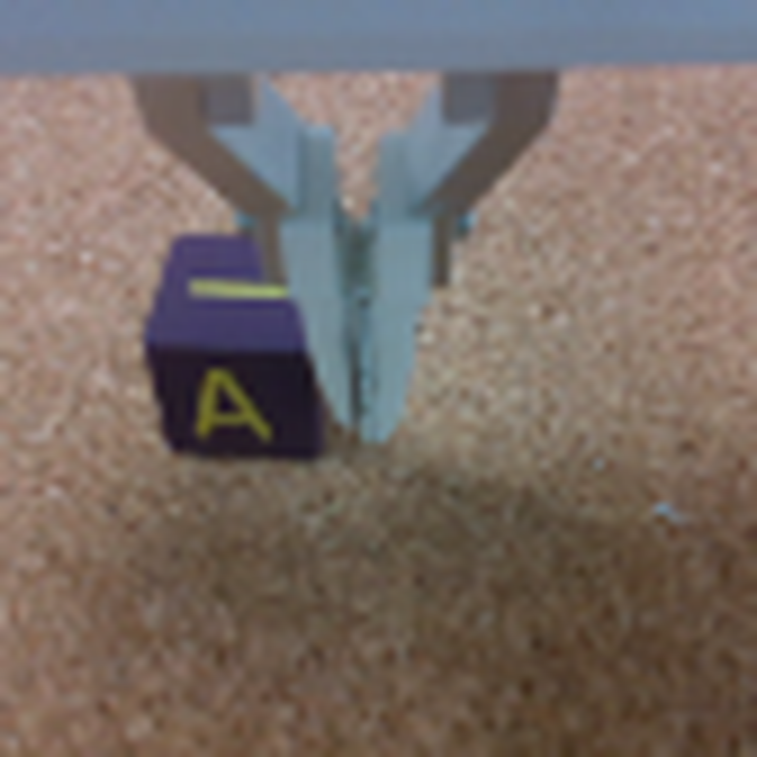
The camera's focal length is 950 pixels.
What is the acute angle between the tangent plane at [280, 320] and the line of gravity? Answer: About 88 degrees.
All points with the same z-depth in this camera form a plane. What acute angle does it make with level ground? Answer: About 42 degrees.
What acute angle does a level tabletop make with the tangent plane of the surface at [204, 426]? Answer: About 89 degrees.
